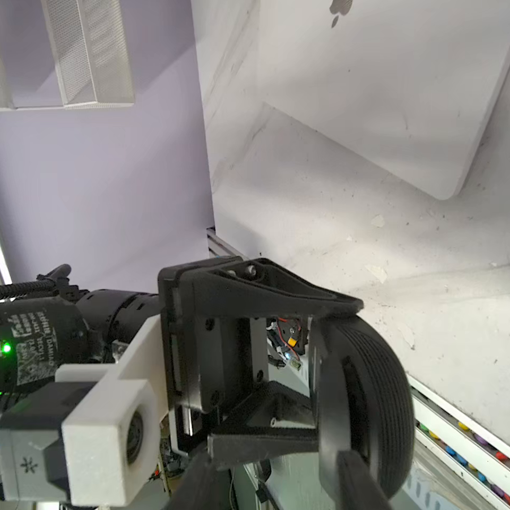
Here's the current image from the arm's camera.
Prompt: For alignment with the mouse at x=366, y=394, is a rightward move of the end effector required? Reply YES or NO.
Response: YES

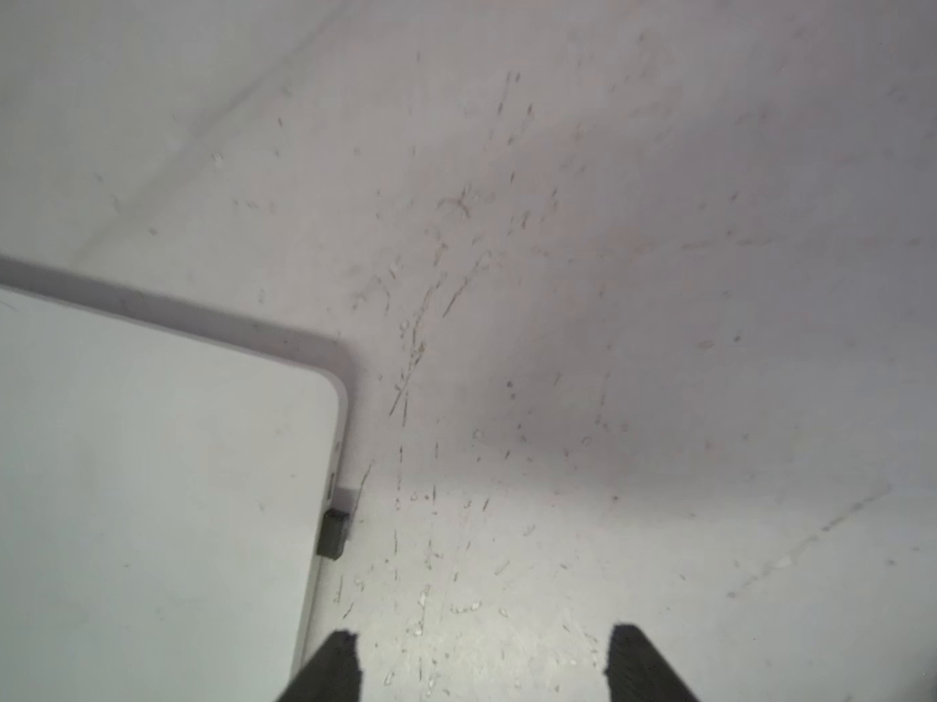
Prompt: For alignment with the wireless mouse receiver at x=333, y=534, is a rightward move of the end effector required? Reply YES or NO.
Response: NO

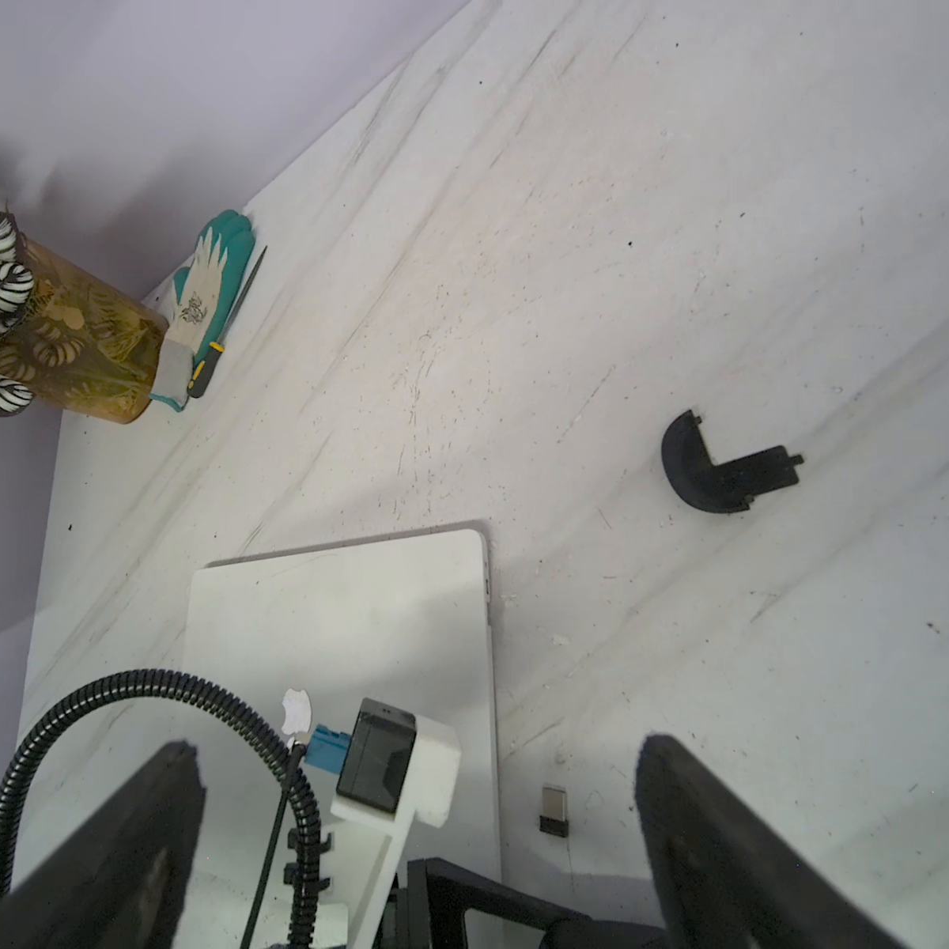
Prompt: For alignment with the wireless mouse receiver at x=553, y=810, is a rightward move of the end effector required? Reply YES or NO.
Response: YES

